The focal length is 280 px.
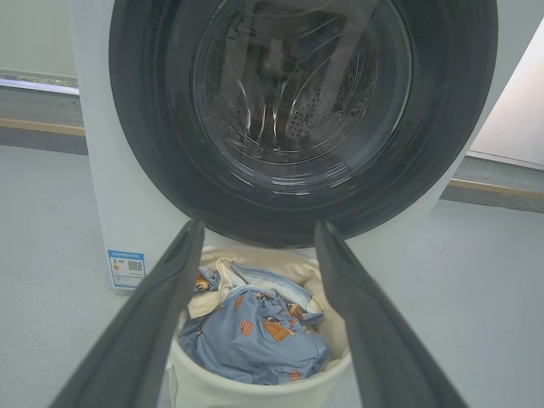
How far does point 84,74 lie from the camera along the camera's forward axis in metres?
0.355

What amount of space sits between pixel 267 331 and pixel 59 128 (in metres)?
1.167

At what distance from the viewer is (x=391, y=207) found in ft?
1.504

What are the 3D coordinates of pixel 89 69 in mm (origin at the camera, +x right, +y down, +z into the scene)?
(-238, -175, 353)

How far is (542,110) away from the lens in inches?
58.13

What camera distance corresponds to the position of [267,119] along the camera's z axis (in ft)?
1.469

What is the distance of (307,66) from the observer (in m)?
0.405

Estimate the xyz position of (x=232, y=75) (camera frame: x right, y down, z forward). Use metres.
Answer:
(-0.058, -0.185, 0.401)

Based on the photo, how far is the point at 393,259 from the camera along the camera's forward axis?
599 mm

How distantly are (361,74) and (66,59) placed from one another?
1.206 meters

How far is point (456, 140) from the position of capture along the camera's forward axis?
1.305 feet

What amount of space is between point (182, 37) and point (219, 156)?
0.170 metres

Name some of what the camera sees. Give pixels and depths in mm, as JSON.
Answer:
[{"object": "perforated drum", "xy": [324, 113], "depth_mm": 444}]

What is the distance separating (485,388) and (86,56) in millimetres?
955

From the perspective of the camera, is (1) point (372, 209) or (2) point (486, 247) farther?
(2) point (486, 247)

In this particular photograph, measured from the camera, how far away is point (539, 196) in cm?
136.6

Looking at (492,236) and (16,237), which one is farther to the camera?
(492,236)

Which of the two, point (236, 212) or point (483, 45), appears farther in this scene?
point (236, 212)
